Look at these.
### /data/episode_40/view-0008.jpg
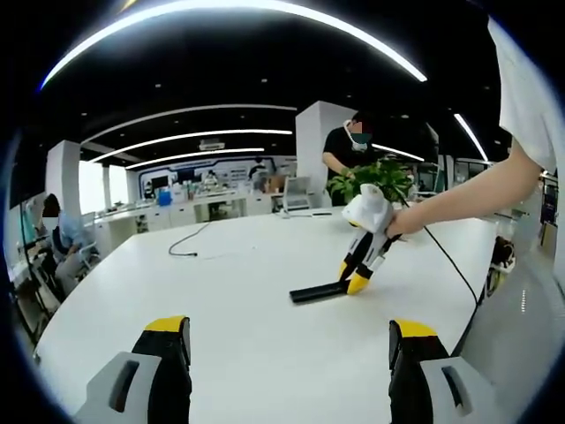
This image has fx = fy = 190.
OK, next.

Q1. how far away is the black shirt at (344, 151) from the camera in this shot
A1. 1.335 m

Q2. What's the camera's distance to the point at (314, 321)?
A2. 0.282 m

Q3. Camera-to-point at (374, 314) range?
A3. 0.279 m

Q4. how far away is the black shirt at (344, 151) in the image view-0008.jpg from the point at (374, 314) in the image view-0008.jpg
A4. 1.325 m

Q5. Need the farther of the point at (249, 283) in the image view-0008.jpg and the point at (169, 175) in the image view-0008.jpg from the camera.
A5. The point at (169, 175) in the image view-0008.jpg

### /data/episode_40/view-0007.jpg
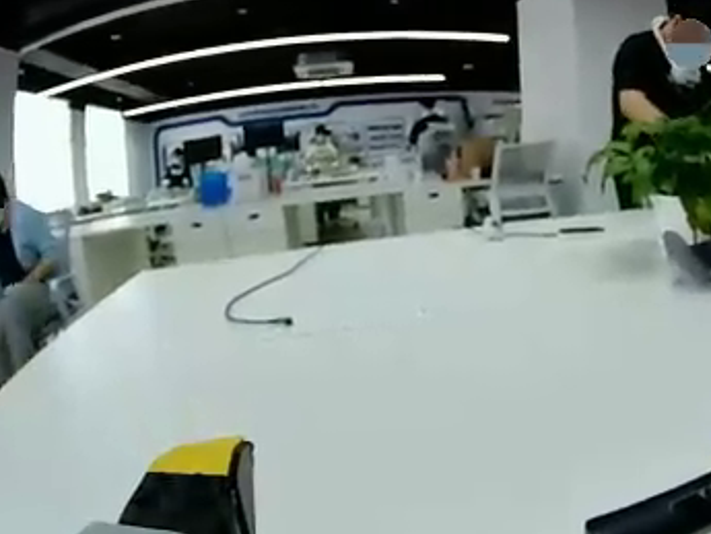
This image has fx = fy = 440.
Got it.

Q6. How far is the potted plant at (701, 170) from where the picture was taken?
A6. 0.533 m

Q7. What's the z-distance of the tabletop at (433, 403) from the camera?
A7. 0.395 m

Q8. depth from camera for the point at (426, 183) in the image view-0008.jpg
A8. 5.293 m

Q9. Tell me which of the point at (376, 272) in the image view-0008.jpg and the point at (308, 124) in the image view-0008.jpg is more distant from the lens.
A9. The point at (308, 124) in the image view-0008.jpg

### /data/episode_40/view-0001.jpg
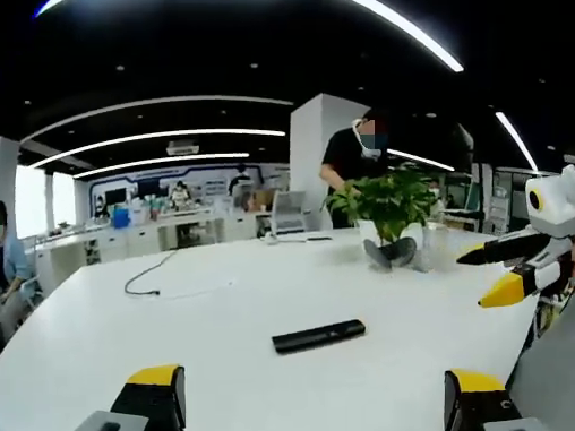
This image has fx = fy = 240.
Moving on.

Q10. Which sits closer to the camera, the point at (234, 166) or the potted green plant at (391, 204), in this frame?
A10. The potted green plant at (391, 204)

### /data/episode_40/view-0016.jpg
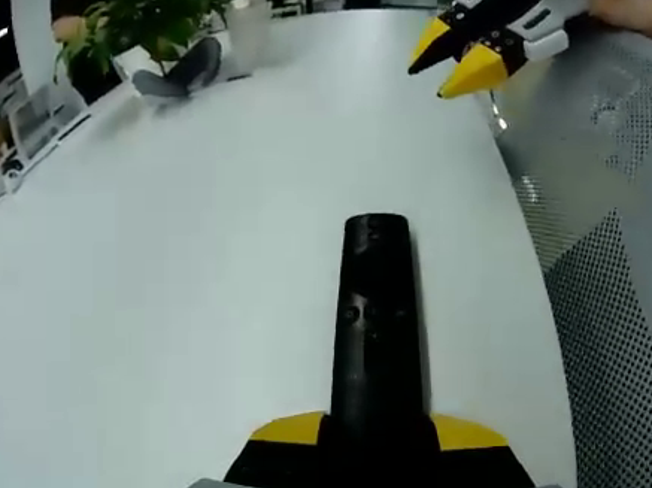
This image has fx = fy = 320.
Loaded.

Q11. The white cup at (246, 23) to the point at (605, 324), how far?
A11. 0.604 m

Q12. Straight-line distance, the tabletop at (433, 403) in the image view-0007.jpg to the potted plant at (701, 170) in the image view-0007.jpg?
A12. 0.580 m

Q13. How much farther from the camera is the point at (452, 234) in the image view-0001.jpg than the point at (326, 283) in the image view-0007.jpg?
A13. 0.362 m

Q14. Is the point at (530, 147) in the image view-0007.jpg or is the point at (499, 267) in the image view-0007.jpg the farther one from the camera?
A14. The point at (530, 147) in the image view-0007.jpg

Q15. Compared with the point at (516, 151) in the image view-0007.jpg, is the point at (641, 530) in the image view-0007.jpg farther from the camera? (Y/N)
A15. N

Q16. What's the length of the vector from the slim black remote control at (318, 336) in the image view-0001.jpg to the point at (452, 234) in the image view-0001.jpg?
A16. 1.285 m

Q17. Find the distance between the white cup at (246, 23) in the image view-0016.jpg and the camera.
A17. 0.430 m

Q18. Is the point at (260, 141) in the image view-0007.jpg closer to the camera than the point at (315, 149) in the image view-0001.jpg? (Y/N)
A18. N

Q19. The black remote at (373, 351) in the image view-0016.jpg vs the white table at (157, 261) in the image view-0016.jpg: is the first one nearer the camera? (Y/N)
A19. Y

